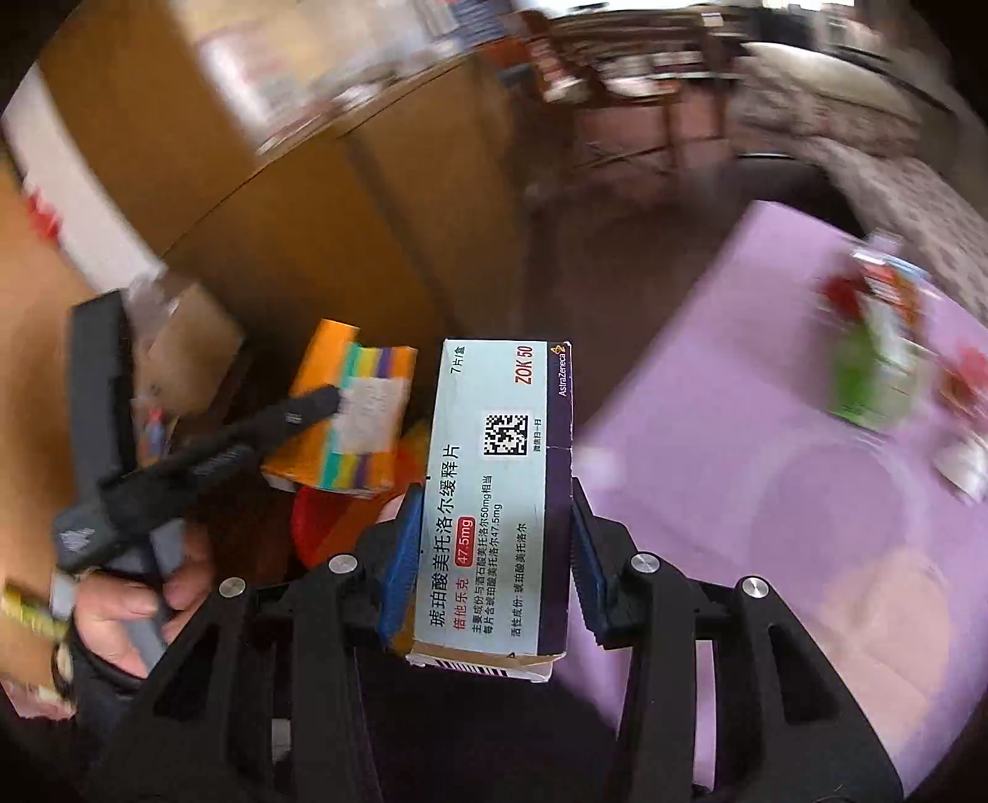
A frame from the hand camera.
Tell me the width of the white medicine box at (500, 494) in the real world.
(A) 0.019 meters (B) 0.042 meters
B
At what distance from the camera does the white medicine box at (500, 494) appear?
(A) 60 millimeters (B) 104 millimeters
B
